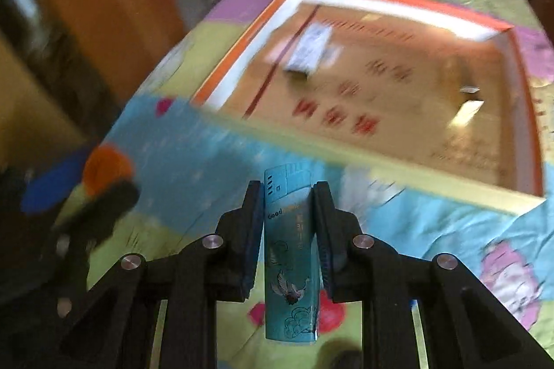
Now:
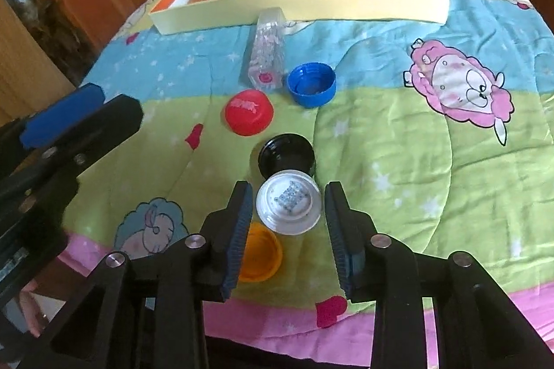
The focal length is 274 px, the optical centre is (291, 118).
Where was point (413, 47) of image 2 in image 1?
[487, 250]
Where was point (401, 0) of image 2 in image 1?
[498, 198]
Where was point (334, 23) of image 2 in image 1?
[424, 202]
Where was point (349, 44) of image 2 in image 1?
[433, 237]
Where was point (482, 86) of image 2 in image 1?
[524, 298]
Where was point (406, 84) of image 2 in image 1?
hidden
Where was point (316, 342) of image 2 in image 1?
out of view
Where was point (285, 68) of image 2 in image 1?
hidden
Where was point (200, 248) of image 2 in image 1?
on the gripper
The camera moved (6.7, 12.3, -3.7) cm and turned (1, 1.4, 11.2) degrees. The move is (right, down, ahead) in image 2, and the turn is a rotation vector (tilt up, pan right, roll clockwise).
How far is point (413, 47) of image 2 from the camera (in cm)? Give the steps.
In image 1: (487, 250)
Lens distortion: too large to triangulate
Depth by eye ≈ 18.2 cm
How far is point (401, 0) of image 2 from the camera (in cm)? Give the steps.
In image 1: (498, 198)
Lens distortion: too large to triangulate
Depth by eye ≈ 18.7 cm
